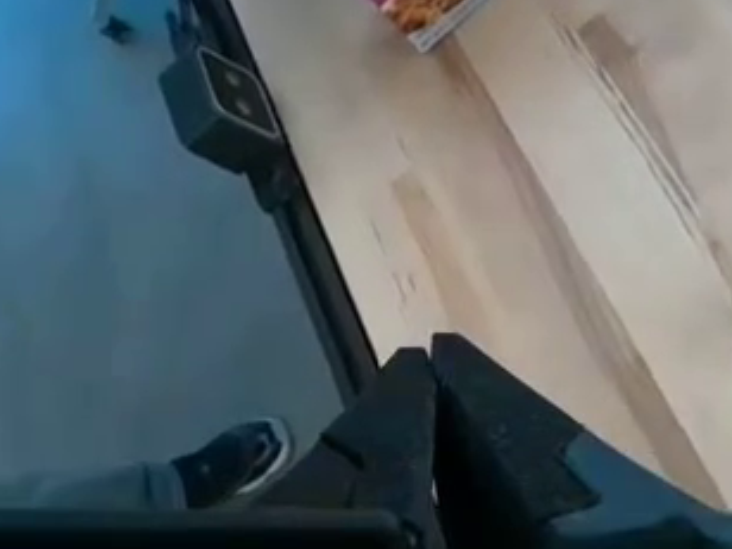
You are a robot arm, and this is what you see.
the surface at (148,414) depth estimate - 148 cm.
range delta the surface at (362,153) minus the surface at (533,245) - 5 cm.
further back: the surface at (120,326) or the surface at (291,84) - The surface at (120,326).
